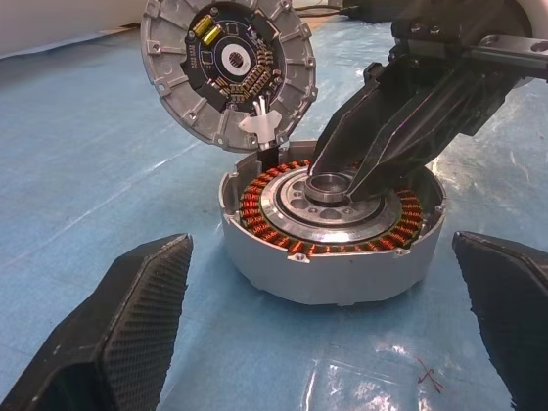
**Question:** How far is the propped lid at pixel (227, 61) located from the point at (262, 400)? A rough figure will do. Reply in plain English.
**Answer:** approx 15 centimetres

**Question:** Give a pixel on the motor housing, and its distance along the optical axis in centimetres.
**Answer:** (334, 231), 14 centimetres

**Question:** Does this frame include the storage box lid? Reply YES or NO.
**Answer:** NO

